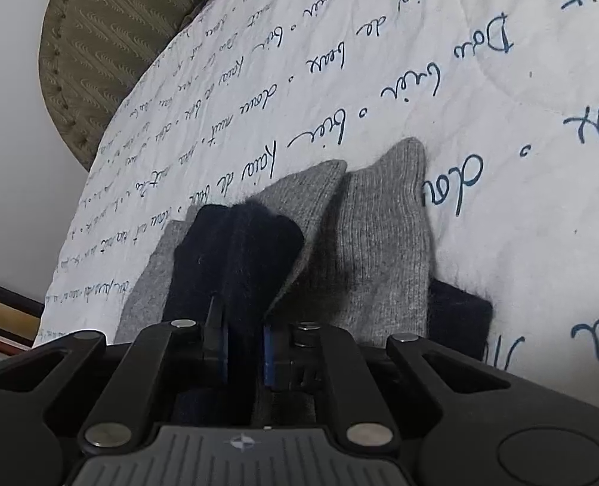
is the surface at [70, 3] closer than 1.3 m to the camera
yes

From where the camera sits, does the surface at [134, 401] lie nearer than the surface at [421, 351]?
yes

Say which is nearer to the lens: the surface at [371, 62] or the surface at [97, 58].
the surface at [371, 62]

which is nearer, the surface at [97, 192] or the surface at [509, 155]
the surface at [509, 155]

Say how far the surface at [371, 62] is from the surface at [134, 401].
0.211 m

